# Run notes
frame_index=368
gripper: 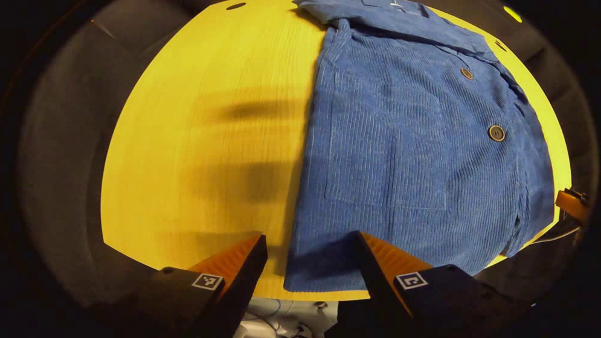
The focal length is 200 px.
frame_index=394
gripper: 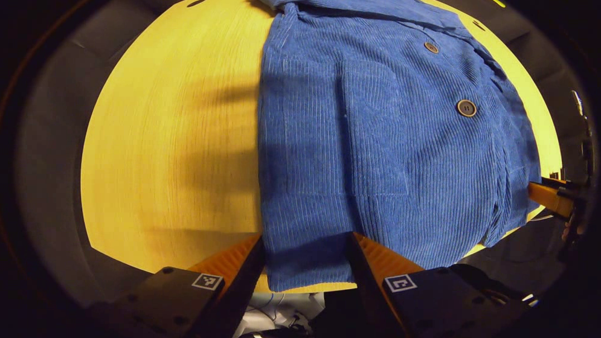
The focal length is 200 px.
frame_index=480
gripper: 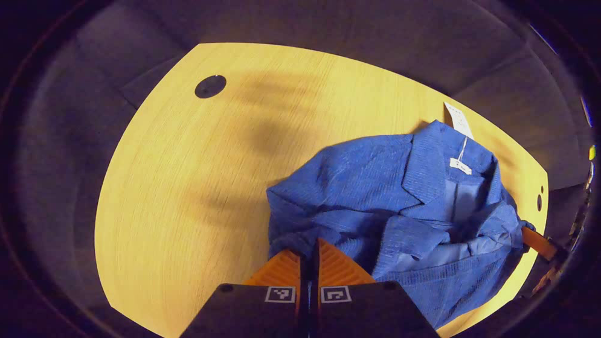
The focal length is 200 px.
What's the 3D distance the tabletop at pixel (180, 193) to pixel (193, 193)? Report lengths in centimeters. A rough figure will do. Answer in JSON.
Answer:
{"value_cm": 2}
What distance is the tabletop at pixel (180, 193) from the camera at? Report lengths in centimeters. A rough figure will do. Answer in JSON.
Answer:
{"value_cm": 22}
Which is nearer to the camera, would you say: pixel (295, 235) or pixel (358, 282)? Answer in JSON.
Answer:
{"value": "pixel (358, 282)"}
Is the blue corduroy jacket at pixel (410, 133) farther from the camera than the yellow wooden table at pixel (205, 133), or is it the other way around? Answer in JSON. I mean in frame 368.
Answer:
{"value": "yellow wooden table"}
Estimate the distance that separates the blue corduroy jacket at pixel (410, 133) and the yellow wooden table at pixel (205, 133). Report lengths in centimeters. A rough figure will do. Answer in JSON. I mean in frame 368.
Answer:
{"value_cm": 21}
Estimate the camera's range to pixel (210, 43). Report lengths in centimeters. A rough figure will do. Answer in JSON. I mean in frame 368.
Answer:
{"value_cm": 24}
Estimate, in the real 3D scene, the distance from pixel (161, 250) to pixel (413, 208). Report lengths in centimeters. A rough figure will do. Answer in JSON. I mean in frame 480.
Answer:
{"value_cm": 34}
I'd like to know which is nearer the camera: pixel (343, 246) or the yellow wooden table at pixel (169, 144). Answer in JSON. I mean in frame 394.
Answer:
{"value": "pixel (343, 246)"}
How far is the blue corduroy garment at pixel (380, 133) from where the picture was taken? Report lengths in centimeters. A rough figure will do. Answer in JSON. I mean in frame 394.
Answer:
{"value_cm": 14}
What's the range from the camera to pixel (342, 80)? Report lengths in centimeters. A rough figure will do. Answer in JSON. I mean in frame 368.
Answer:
{"value_cm": 17}
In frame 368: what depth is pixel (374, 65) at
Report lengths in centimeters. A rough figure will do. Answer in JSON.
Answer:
{"value_cm": 18}
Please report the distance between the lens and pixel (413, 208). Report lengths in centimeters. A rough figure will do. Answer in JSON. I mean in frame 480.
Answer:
{"value_cm": 19}
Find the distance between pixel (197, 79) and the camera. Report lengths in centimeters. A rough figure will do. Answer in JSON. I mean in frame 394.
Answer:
{"value_cm": 17}
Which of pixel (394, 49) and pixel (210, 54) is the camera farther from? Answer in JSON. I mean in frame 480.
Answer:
{"value": "pixel (210, 54)"}
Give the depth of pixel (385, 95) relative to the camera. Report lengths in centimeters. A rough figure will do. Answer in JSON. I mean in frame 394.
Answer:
{"value_cm": 15}
